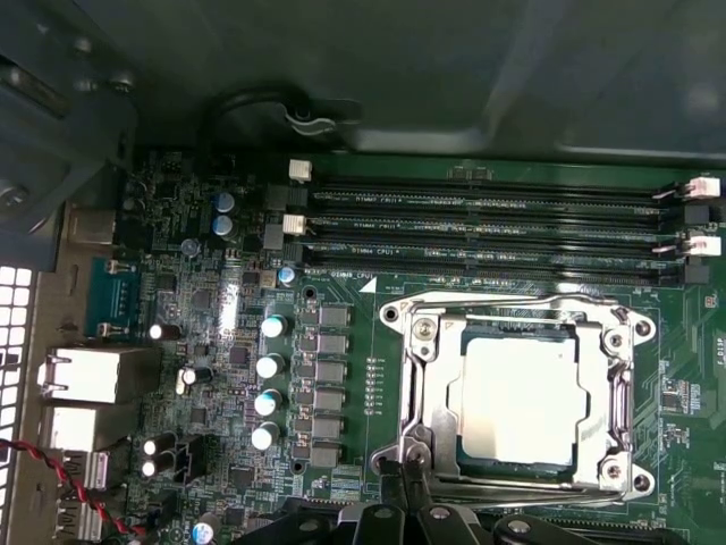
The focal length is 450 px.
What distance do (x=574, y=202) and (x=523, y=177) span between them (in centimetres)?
2.2

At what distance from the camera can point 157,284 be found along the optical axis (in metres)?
0.178

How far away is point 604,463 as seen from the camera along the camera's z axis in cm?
15.7

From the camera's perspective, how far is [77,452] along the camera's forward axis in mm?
158

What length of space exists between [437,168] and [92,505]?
0.540 feet

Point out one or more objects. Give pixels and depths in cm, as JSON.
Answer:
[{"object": "green circuit board", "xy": [681, 342], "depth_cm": 16.6}]

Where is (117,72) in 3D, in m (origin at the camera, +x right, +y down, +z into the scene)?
(-0.071, -0.059, 0.127)

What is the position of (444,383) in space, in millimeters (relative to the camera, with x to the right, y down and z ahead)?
(29, 38, 163)

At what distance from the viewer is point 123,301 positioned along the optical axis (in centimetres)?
17.5

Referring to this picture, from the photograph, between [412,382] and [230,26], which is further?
[412,382]

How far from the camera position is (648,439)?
163 millimetres

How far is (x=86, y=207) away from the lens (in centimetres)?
15.7

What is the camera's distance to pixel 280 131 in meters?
0.166

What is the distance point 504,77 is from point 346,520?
121mm

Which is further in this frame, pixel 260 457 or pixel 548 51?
pixel 260 457

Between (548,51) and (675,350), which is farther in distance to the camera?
(675,350)

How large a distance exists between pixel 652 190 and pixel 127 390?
0.674 ft

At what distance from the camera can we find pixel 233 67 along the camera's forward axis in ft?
0.423
